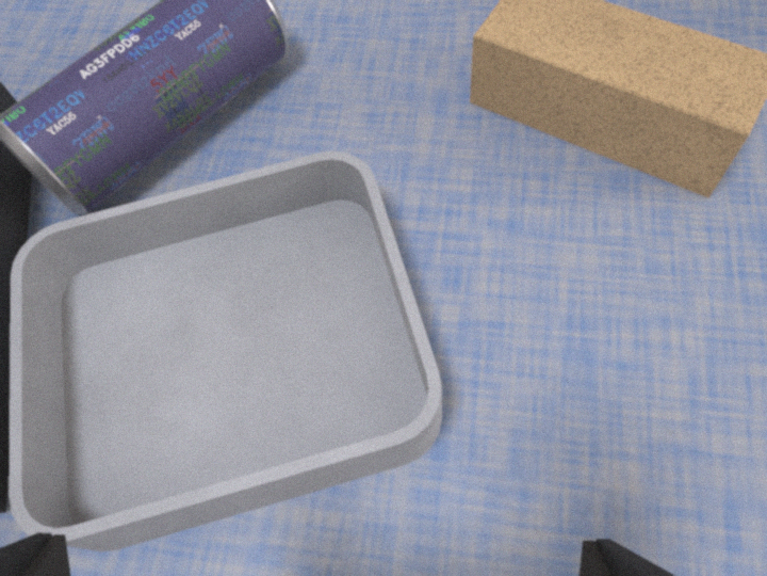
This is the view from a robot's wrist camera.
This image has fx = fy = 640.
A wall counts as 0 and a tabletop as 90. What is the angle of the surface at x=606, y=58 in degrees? 90°
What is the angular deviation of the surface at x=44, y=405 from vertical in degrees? 0°
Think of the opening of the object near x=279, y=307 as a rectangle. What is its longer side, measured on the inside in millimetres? 141 millimeters
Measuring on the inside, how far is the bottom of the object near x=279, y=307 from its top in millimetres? 29 millimeters
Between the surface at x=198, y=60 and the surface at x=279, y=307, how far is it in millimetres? 119 millimeters
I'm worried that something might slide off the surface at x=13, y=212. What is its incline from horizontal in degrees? 90°
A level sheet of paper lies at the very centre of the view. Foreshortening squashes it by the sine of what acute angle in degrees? 63°
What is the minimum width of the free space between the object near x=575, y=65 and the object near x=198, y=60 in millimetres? 93 millimeters
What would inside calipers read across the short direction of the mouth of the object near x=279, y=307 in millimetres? 118 millimeters
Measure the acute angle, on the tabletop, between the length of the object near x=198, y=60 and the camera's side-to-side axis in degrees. 47°
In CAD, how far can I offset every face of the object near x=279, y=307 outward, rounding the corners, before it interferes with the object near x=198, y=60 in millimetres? 16 millimeters
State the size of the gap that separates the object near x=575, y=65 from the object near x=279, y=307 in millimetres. 76 millimeters
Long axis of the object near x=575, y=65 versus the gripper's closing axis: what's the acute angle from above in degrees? 32°
